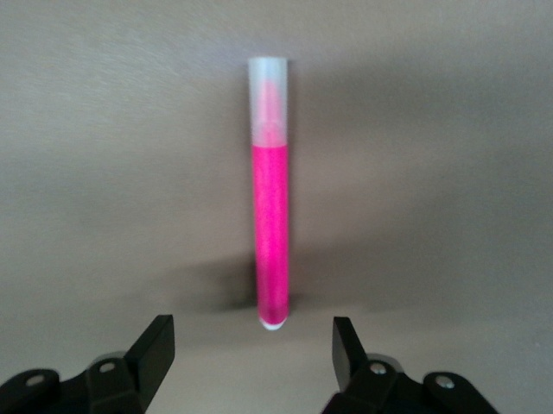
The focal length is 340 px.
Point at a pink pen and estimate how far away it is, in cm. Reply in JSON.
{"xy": [268, 71], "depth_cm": 13.2}
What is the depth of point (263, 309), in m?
0.170
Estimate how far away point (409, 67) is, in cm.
13.9
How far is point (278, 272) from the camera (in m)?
0.161
